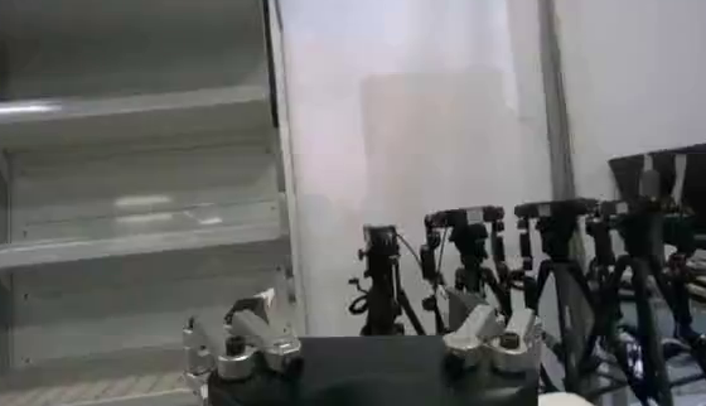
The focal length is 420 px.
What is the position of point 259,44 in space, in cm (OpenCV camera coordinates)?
(-32.5, -54.6, 144.7)

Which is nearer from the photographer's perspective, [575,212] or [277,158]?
[277,158]

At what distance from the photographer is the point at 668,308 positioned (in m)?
1.18

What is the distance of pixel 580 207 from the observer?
1.14m

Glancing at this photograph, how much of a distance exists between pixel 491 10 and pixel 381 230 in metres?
1.18

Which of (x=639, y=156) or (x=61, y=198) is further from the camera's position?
(x=639, y=156)

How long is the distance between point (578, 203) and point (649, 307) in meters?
0.37

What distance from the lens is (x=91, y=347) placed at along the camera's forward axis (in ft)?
4.21

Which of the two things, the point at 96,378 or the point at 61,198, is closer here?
the point at 96,378

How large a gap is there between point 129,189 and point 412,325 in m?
1.00

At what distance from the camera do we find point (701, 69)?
179.0 cm

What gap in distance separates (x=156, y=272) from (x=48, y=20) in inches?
33.26

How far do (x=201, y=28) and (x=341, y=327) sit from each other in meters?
1.12

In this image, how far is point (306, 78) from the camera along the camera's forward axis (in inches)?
63.02

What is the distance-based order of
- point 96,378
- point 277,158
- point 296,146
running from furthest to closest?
point 296,146 > point 96,378 > point 277,158

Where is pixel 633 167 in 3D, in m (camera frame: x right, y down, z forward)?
(1.094, -0.140, 1.627)

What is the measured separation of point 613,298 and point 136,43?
166.0cm

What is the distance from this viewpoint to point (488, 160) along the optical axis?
1675mm

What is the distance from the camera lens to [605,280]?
109.4 centimetres

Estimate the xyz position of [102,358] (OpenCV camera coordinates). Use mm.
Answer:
(-769, 477, 1253)

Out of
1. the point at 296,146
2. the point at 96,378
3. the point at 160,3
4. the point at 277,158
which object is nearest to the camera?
the point at 277,158

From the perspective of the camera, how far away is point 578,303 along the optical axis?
1205 mm

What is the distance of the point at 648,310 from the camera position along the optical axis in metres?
1.17
